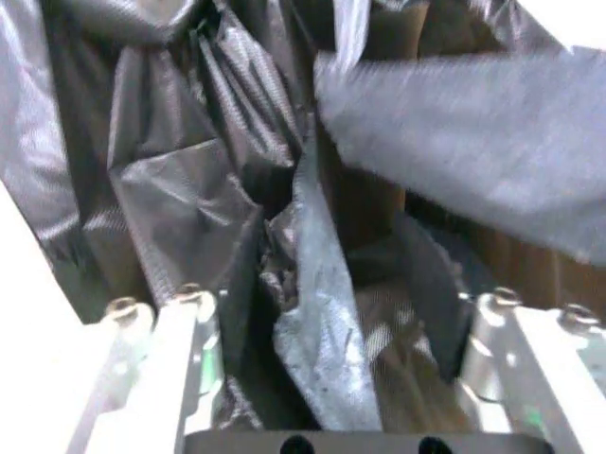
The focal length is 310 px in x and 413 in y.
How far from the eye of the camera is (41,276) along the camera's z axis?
0.225 m
